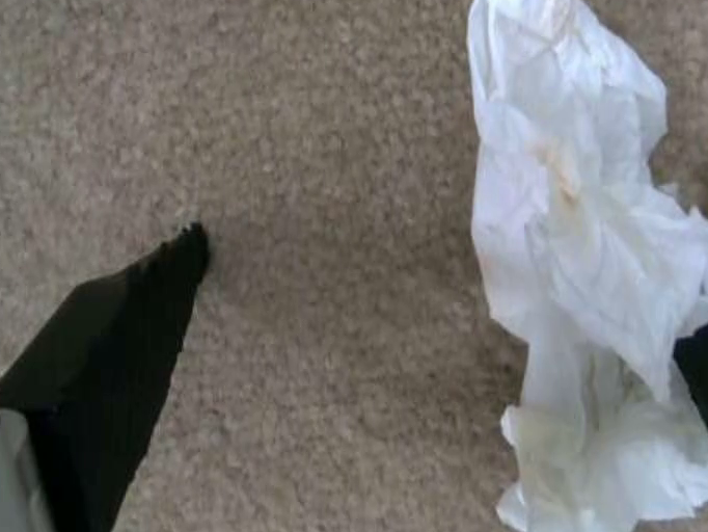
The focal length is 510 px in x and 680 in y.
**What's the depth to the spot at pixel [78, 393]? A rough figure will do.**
8 cm

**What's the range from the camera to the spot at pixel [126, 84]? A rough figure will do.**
12 cm

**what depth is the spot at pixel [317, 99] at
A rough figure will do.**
12 cm

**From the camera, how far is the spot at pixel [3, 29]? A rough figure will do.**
13 cm

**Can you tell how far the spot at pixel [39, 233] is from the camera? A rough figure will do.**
13 cm

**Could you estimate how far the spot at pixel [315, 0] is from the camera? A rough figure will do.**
12 cm

